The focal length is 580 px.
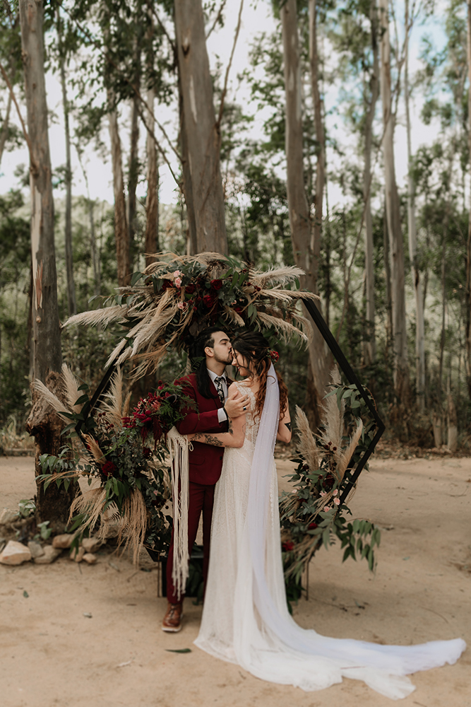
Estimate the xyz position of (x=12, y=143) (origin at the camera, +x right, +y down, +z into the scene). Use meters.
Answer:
(-6.37, -5.99, 16.47)

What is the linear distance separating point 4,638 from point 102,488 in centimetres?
90

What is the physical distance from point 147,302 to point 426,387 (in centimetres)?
1380

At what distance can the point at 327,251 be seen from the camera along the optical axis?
13062 mm

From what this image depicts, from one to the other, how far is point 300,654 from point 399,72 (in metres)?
9.59

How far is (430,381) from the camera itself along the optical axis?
62.6 feet

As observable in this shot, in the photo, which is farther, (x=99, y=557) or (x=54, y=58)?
(x=54, y=58)

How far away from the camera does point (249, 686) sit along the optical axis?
8.54ft

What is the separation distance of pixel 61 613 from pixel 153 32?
10575 mm

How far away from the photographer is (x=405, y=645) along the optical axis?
305 cm

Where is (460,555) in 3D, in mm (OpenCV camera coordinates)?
(1772, 1591, 4555)

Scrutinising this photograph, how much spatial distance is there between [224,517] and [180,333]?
1.18 m

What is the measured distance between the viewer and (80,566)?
405 cm

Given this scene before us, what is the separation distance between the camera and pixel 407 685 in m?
2.61

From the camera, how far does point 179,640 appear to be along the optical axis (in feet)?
9.95

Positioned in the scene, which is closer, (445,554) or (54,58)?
(445,554)

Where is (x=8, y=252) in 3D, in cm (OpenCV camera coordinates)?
(-622, -275, 1579)

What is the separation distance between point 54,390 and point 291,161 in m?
5.79

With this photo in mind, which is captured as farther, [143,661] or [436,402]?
[436,402]

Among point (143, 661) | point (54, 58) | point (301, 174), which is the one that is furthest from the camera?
point (54, 58)

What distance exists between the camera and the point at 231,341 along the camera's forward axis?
132 inches

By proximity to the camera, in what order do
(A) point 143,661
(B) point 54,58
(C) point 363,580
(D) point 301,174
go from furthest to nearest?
(B) point 54,58 > (D) point 301,174 > (C) point 363,580 > (A) point 143,661

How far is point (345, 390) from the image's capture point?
3465 millimetres
